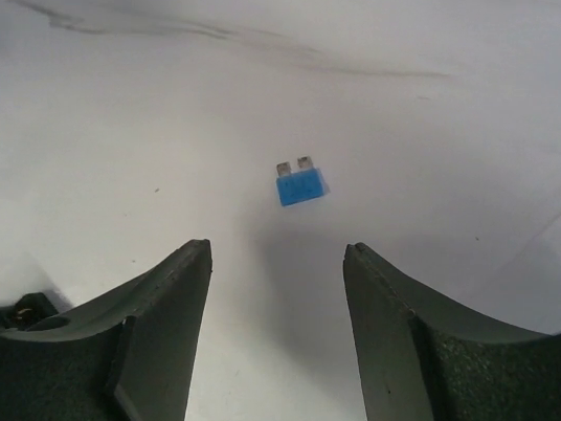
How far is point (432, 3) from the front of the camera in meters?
0.19

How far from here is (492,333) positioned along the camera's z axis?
0.07 m

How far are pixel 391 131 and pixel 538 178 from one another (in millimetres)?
64

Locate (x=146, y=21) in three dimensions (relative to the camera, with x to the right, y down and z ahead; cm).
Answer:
(-6.7, -9.4, 20.1)

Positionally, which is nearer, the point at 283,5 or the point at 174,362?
the point at 174,362

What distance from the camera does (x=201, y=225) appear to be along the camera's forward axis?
0.18m

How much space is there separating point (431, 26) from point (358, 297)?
0.439ft

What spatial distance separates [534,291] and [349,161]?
0.302 ft

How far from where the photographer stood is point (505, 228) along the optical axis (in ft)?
0.56

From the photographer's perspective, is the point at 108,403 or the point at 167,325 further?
the point at 167,325

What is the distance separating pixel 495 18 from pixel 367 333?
0.520ft

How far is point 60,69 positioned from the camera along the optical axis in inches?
7.95

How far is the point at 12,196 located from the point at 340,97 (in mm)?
161

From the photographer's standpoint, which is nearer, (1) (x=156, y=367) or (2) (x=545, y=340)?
(2) (x=545, y=340)

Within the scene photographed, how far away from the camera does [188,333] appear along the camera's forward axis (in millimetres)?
120

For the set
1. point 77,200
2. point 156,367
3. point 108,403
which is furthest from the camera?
point 77,200

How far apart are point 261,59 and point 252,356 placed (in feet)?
0.44

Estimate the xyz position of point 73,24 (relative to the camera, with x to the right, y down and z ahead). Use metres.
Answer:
(-0.105, -0.094, 0.205)

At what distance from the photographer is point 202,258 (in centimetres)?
13.9

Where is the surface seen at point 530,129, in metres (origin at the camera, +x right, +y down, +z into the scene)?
(0.108, -0.035, 0.175)

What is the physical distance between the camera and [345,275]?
154 mm

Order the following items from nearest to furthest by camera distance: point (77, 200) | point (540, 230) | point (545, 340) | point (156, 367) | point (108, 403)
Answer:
1. point (545, 340)
2. point (108, 403)
3. point (156, 367)
4. point (540, 230)
5. point (77, 200)

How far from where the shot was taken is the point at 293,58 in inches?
7.50
